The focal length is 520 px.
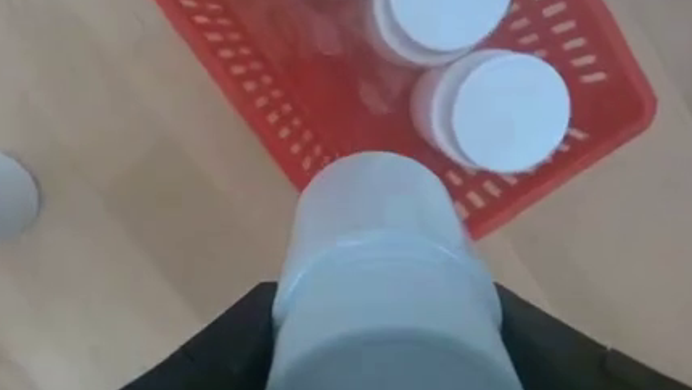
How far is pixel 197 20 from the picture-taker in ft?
0.571

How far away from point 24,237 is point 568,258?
249mm

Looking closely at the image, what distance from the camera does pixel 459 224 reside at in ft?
0.346

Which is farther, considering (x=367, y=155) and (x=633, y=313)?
(x=633, y=313)

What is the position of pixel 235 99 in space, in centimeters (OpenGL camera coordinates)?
(-3.6, 3.1, -17.1)

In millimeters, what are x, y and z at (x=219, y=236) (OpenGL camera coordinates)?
(-57, -19, -232)

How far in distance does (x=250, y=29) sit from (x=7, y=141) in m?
0.118

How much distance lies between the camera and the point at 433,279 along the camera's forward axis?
78 mm

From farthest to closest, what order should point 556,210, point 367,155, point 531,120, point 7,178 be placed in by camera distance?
point 556,210
point 7,178
point 531,120
point 367,155

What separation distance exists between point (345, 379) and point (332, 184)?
53mm

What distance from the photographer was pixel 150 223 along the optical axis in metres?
0.229

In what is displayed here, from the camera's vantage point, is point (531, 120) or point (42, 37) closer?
point (531, 120)

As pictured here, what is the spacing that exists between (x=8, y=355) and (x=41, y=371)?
0.056 ft

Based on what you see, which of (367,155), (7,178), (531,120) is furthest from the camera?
(7,178)

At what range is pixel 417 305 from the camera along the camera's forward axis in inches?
2.79

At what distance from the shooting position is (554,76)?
0.151 m

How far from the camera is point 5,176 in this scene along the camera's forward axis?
211 mm

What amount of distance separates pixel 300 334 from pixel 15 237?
211 millimetres

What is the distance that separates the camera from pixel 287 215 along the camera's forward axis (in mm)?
232

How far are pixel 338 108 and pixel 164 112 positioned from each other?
2.93 inches

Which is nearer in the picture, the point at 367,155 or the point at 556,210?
the point at 367,155

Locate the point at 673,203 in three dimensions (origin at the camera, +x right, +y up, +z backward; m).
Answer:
(0.146, -0.004, -0.242)

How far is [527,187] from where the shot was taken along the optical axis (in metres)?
0.176
